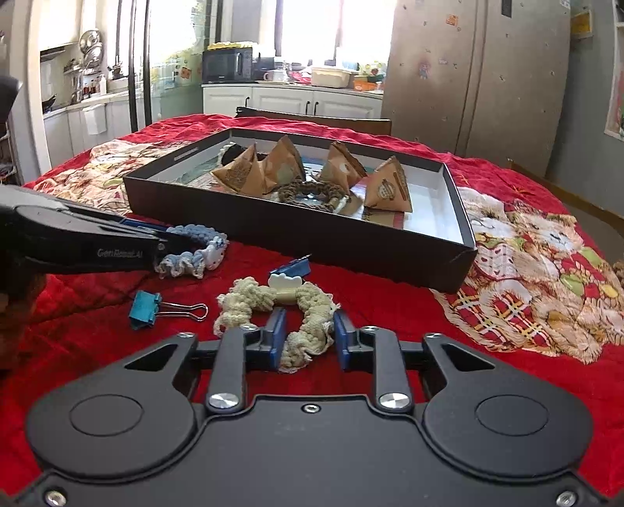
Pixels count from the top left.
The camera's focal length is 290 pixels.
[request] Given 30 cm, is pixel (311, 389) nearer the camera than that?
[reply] Yes.
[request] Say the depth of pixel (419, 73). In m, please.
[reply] 1.10 m.
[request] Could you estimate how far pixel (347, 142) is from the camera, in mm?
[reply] 371 mm.
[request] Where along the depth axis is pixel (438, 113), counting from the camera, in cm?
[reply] 116 cm.
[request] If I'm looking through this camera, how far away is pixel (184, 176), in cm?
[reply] 32 cm.
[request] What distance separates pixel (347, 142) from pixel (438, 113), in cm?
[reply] 107 cm.
